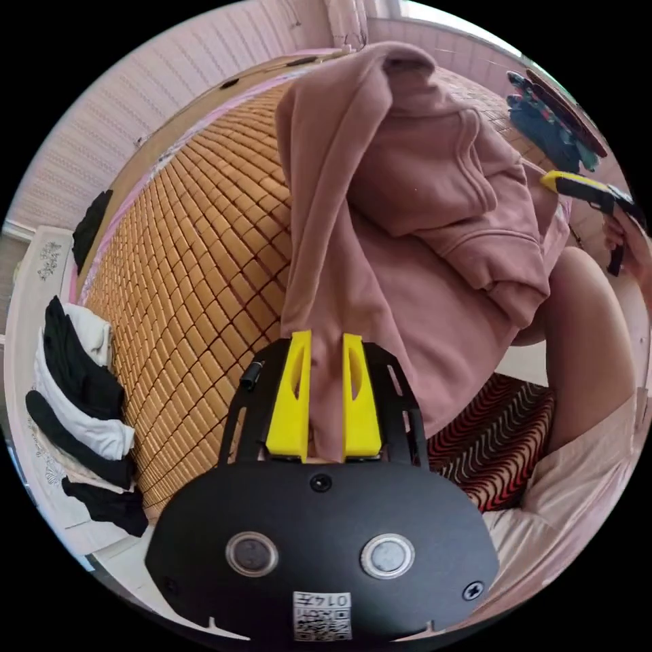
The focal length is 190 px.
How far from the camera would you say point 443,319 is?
0.520 feet
